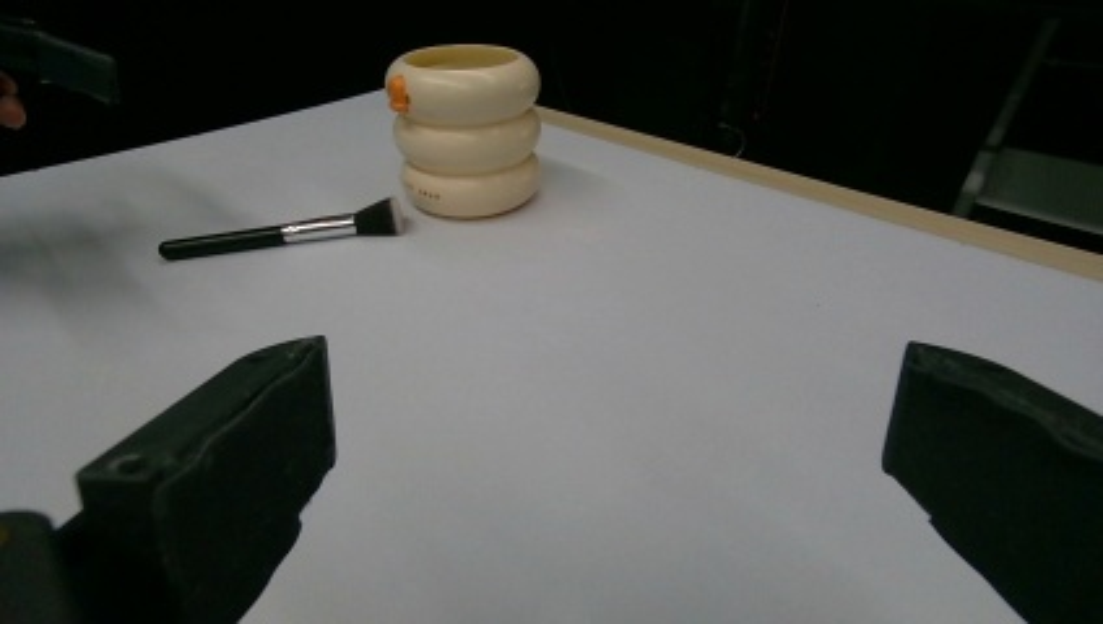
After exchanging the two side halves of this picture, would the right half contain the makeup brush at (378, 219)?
yes
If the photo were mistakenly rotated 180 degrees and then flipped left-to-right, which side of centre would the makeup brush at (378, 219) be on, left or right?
left
